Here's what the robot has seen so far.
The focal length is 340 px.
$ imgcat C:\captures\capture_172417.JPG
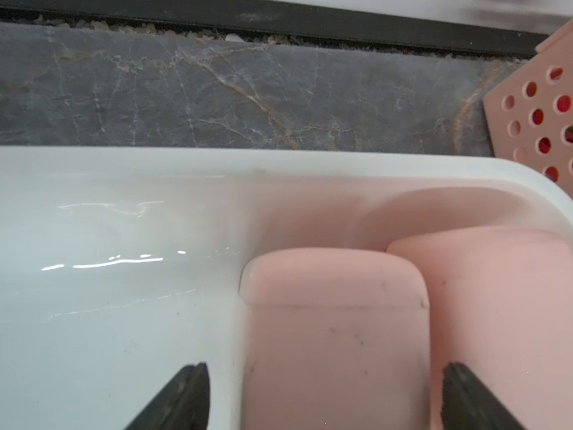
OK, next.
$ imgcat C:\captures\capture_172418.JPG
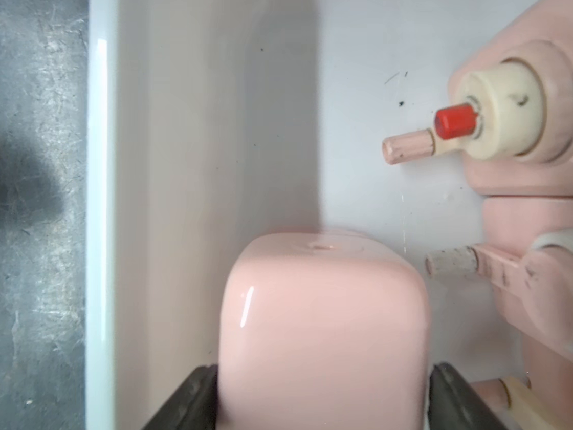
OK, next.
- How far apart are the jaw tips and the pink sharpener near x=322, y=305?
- Right now, the pink sharpener near x=322, y=305 is 2.8 centimeters from the gripper tips.
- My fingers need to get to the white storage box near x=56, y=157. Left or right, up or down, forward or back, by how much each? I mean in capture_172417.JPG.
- Using the gripper's own axes, the move from the fingertips to the white storage box near x=56, y=157 is 7.0 centimeters left, 5.5 centimeters up and 1.9 centimeters forward.
